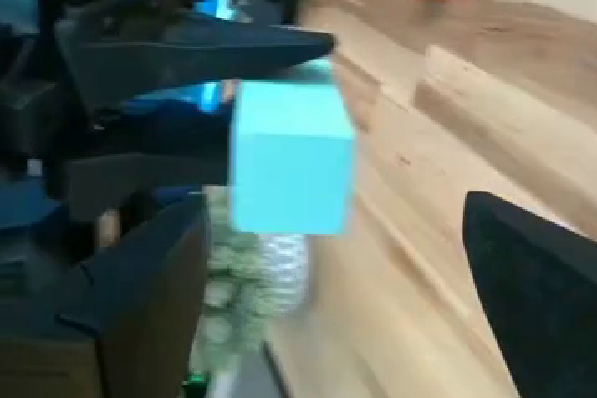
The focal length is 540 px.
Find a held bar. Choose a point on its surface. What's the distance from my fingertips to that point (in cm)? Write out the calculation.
Where the fingertips would meet: pixel (344, 215), depth ~ 10.9 cm
Held bar: pixel (290, 154), depth ~ 14.0 cm
Forward = object depth - fingertip depth = 14.0 - 10.9 = 3.1 cm
Right of the fingertips ~ -1.1 cm
Down from the fingertips ~ -1.0 cm
Total distance = sqrt(forward**2 + right**2 + down**2) = sqrt(3.1**2 + (-1.1)**2 + (-1.0)**2) = 3.4 cm
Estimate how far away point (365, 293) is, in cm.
40.7
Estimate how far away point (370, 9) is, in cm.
42.8
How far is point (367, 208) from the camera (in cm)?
41.5
